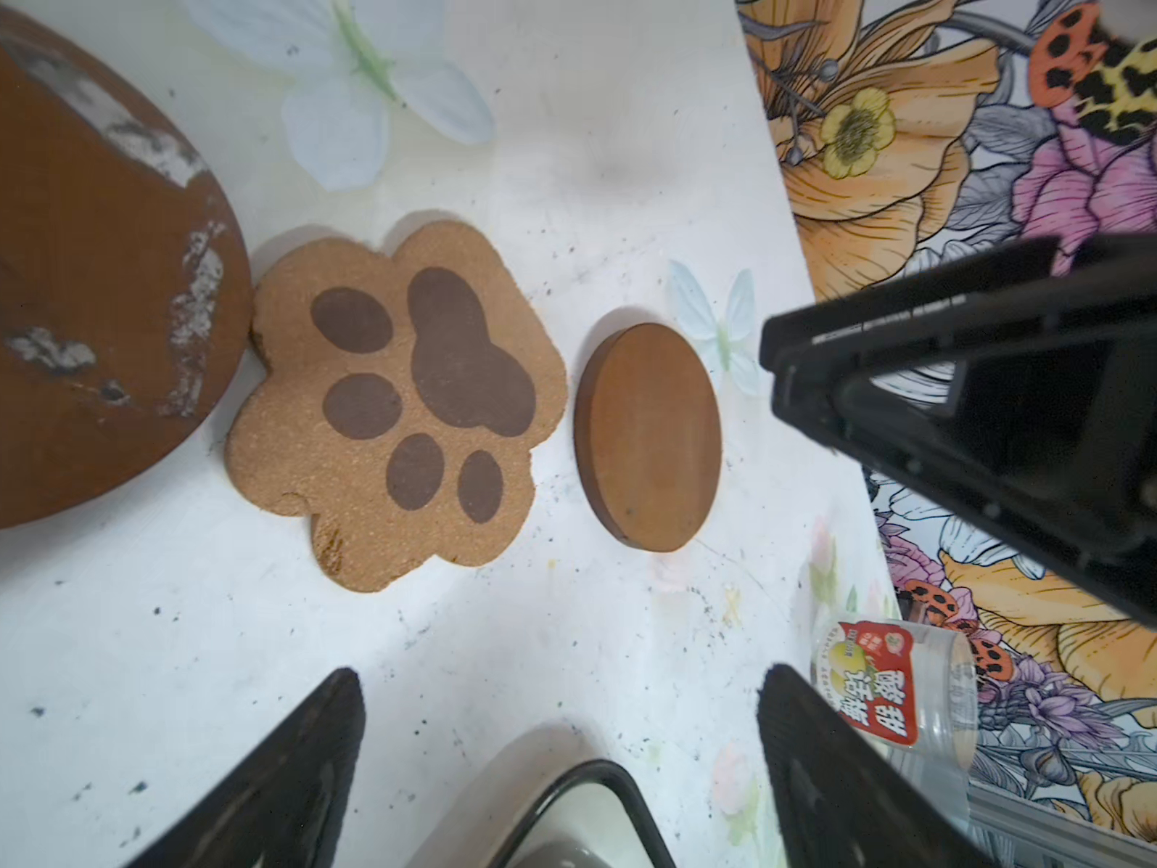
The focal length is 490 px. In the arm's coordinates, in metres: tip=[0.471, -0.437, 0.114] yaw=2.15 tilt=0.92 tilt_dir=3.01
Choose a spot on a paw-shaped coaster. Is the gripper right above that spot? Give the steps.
Paw-shaped coaster: pixel (398, 399)
Spot straight below the gripper: (381, 624)
Error right in the picture ≈ -0.002 m
Error up in the picture ≈ 0.070 m
Picture right, in the arm's axes = (cos(yaw), sin(yaw)) = (cos(2.15), sin(2.15)) = (-0.547, 0.837)
Picture up, in the arm's axes = (-sin(yaw), cos(yaw)) = (-0.837, -0.547)
Move = error right * picture right + error up * picture up = -0.002 * (-0.547, 0.837) + 0.070 * (-0.837, -0.547) = (-0.057, -0.040) m
Goal = tip + move = (0.471, -0.437) + (-0.057, -0.040) = (0.414, -0.477) m
Distance to move = sqrt((-0.057)^2 + (-0.040)^2) = 0.070 m
Lined up (within 0.02 m)? 0.070 >= 0.02, so no
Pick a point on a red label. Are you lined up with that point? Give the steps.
Red label: pixel (873, 686)
Spot straight below the gripper: (381, 624)
Error right in the picture ≈ 0.329 m
Error up in the picture ≈ -0.076 m
Picture right, in the arm's axes = (cos(yaw), sin(yaw)) = (cos(2.15), sin(2.15)) = (-0.547, 0.837)
Picture up, in the arm's axes = (-sin(yaw), cos(yaw)) = (-0.837, -0.547)
Move = error right * picture right + error up * picture up = 0.329 * (-0.547, 0.837) + (-0.076) * (-0.837, -0.547) = (-0.116, 0.317) m
Goal = tip + move = (0.471, -0.437) + (-0.116, 0.317) = (0.355, -0.120) m
Distance to move = sqrt((-0.116)^2 + 0.317^2) = 0.338 m
Lined up (within 0.02 m)? 0.338 >= 0.02, so no
